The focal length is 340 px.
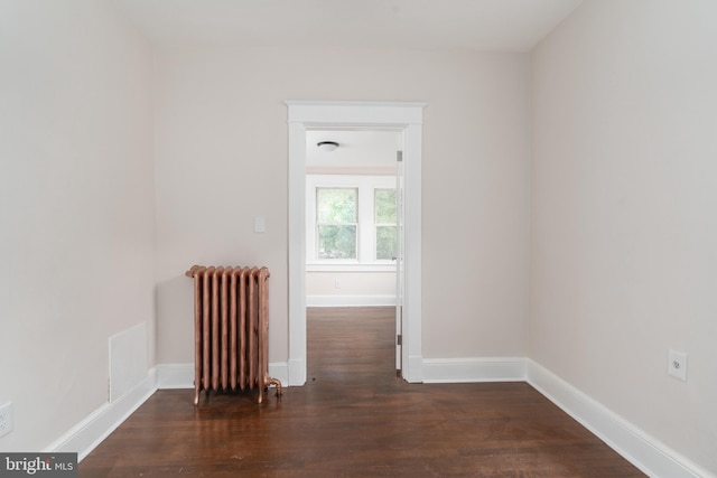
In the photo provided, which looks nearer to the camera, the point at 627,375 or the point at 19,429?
the point at 19,429

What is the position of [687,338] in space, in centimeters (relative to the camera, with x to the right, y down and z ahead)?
(145, 44, 150)

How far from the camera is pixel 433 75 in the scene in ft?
8.66

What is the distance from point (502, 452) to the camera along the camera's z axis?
5.95 ft

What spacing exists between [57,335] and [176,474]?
0.88 meters

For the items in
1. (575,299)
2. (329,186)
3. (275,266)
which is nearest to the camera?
(575,299)

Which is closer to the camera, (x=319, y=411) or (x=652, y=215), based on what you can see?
(x=652, y=215)

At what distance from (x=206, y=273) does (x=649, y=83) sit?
272cm

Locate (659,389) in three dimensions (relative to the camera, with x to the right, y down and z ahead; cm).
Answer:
(144, 72, 163)

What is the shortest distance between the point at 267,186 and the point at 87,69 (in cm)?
120

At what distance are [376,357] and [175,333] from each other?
1749 mm

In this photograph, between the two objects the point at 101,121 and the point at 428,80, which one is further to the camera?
the point at 428,80

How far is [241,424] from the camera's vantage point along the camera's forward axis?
208 centimetres

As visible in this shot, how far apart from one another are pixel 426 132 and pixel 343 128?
2.12 ft

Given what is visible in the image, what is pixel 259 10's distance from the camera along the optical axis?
215 cm

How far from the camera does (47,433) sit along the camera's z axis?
1.59 m

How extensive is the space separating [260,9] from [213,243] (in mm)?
1619

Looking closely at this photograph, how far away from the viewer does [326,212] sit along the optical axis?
6066mm

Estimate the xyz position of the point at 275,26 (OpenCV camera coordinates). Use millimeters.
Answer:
(-567, -1447, 2316)

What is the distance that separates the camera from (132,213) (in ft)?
7.42

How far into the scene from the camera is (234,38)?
2.46 metres

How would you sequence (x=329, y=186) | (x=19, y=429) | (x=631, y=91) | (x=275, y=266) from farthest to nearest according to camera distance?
(x=329, y=186)
(x=275, y=266)
(x=631, y=91)
(x=19, y=429)

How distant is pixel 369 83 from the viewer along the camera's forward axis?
8.59 feet
